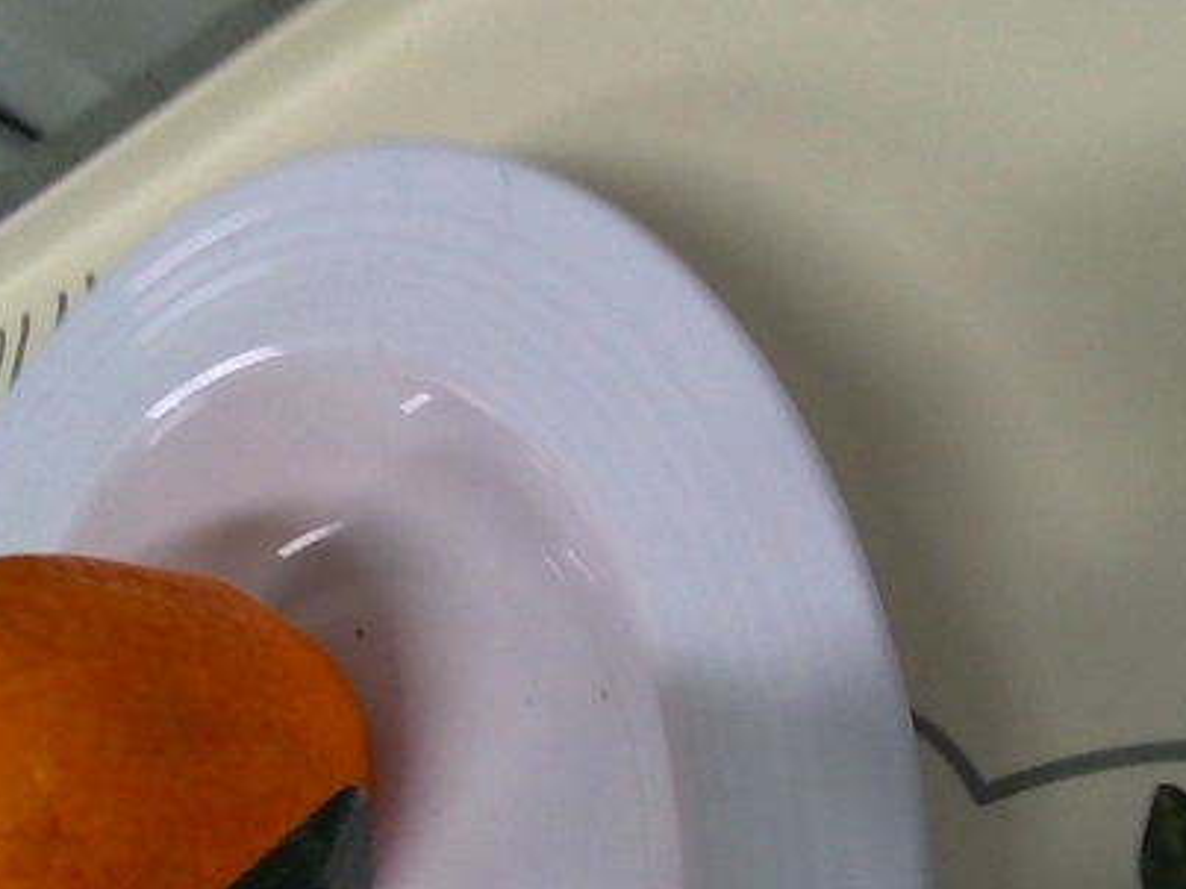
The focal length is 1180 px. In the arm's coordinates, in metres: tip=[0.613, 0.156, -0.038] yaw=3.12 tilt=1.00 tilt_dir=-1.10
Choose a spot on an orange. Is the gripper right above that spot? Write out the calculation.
Orange: pixel (63, 746)
Where the gripper would land: (861, 835)
Gap right in the image ≈ -0.090 m
Gap up in the image ≈ 0.012 m
Image right, in the arm's axes = (cos(yaw), sin(yaw)) = (cos(3.12), sin(3.12)) = (-1.000, 0.022)
Image up, in the arm's axes = (-sin(yaw), cos(yaw)) = (-0.022, -1.000)
Move = gap right · image right + gap up · image up = -0.090 · (-1.000, 0.022) + 0.012 · (-0.022, -1.000) = (0.090, -0.014) m
New position = tip + move = (0.613, 0.156) + (0.090, -0.014) = (0.703, 0.142) m
Distance to move = √(0.090² + (-0.014)²) = 0.091 m
Lined up (within 0.02 m)? 0.091 ≥ 0.02, so no
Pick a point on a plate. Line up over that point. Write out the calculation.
Plate: pixel (395, 390)
Where the gripper would land: (861, 835)
Gap right in the image ≈ -0.080 m
Gap up in the image ≈ 0.074 m
Image right, in the arm's axes = (cos(yaw), sin(yaw)) = (cos(3.12), sin(3.12)) = (-1.000, 0.022)
Image up, in the arm's axes = (-sin(yaw), cos(yaw)) = (-0.022, -1.000)
Move = gap right · image right + gap up · image up = -0.080 · (-1.000, 0.022) + 0.074 · (-0.022, -1.000) = (0.078, -0.076) m
New position = tip + move = (0.613, 0.156) + (0.078, -0.076) = (0.691, 0.080) m
Distance to move = √(0.078² + (-0.076)²) = 0.109 m
Lined up already (within 0.02 m)? 0.109 ≥ 0.02, so no
